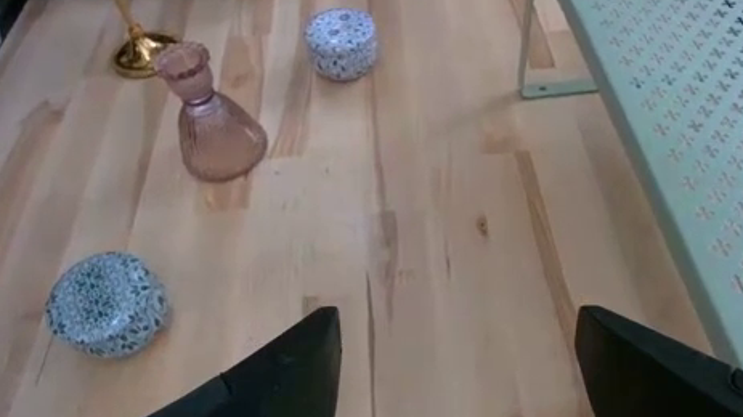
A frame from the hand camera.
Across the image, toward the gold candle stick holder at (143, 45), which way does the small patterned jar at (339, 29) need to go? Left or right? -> left
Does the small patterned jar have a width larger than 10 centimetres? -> no
